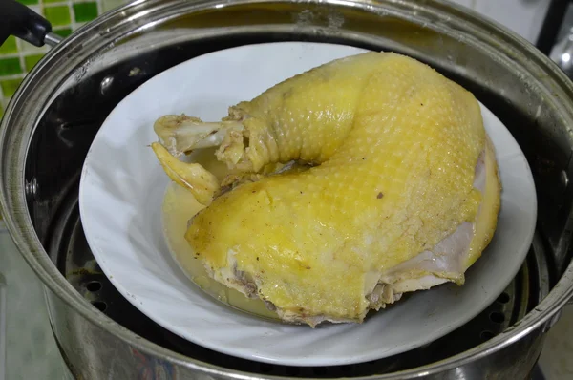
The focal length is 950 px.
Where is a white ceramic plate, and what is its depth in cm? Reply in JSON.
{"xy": [213, 321], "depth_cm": 45.1}
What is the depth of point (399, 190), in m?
0.446
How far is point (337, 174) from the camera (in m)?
0.454
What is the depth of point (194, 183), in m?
0.492
